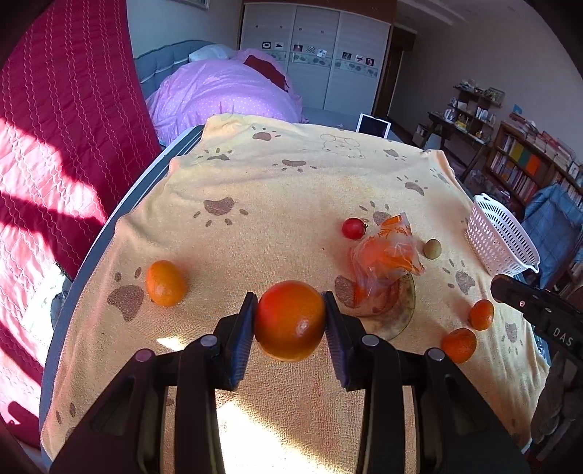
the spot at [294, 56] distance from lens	106.8 inches
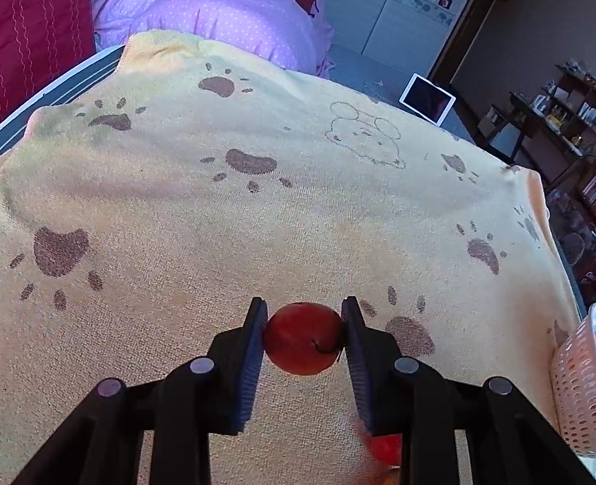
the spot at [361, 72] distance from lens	69.5 inches
